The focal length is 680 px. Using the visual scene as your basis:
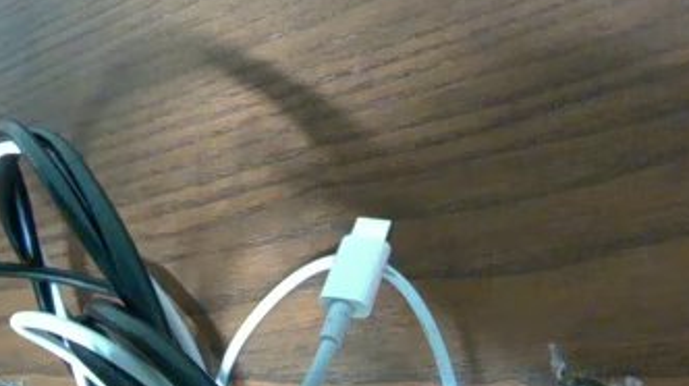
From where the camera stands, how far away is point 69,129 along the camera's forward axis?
0.229 metres

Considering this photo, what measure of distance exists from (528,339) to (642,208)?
3.8 cm

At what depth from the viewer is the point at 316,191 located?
0.607 feet

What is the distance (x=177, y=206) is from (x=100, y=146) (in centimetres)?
4.2

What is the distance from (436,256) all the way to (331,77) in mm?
60

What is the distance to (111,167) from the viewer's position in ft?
0.715

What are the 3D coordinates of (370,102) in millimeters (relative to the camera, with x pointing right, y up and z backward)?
(7, 24, -184)

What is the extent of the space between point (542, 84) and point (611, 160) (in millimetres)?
25

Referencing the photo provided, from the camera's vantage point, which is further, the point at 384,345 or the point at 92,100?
the point at 92,100

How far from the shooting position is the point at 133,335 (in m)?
0.122

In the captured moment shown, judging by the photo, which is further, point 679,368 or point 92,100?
point 92,100

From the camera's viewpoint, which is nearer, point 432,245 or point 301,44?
point 432,245

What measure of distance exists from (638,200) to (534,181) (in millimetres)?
22

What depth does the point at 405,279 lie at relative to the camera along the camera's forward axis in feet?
0.552

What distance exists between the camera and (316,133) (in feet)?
0.621

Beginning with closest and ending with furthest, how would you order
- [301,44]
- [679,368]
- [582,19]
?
[679,368] → [582,19] → [301,44]

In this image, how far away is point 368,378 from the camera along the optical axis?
167 millimetres

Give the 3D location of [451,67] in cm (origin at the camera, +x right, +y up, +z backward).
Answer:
(2.7, 3.2, -17.8)

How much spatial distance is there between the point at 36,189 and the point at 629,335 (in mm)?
190

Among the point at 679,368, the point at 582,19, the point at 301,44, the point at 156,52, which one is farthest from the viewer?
the point at 156,52

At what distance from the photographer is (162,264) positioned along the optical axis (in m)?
0.200

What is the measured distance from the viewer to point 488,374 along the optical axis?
15.7cm

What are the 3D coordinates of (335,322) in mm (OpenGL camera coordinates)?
(-3, -31, -163)
